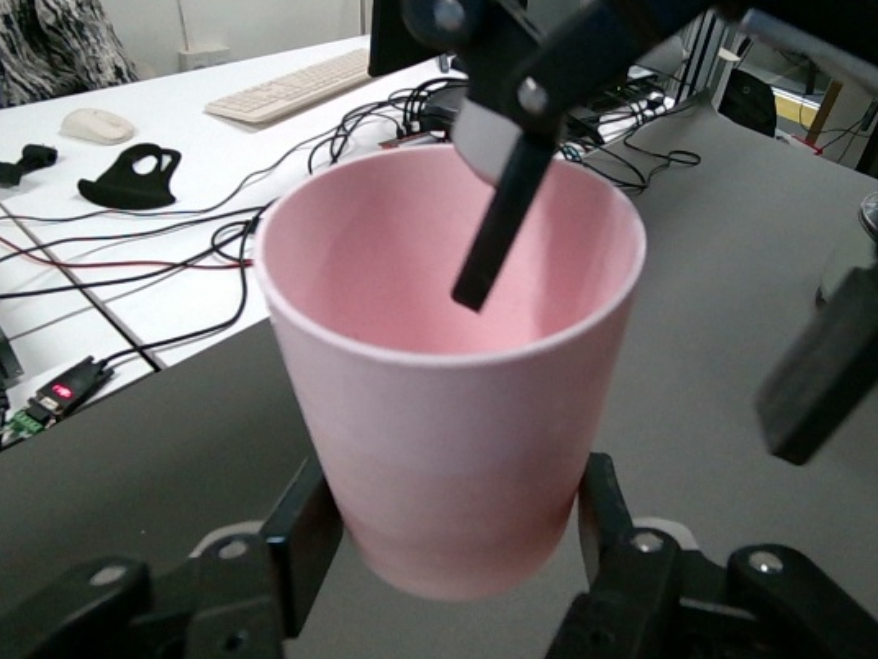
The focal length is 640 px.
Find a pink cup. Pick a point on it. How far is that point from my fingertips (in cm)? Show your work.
Where the fingertips would meet: at (460, 512), depth ~ 16.4 cm
Pink cup: at (452, 417), depth ~ 9.4 cm
Ahead = object depth - fingertip depth = 9.4 - 16.4 = -7.0 cm
Right of the fingertips ~ 0.3 cm
Down from the fingertips ~ -4.1 cm
Straight-line distance = sqrt(ahead**2 + right**2 + down**2) = sqrt((-7.0)**2 + 0.3**2 + (-4.1)**2) = 8.1 cm
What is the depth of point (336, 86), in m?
1.215
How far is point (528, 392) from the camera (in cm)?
9.6
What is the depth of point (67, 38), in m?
1.321
